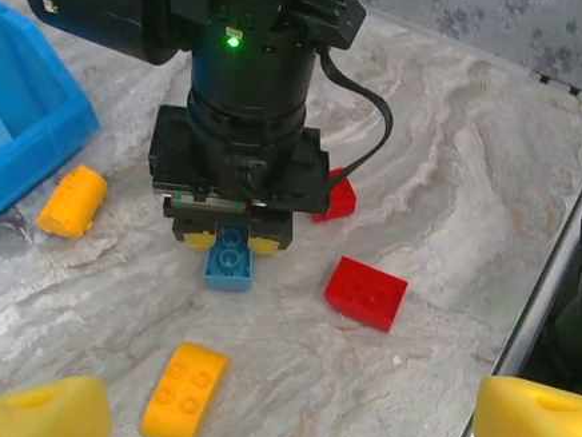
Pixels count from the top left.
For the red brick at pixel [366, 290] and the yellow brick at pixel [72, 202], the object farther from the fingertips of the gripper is the yellow brick.
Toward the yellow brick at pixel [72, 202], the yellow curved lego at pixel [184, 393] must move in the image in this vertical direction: up.
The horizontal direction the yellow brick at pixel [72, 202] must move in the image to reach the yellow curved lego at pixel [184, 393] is right.
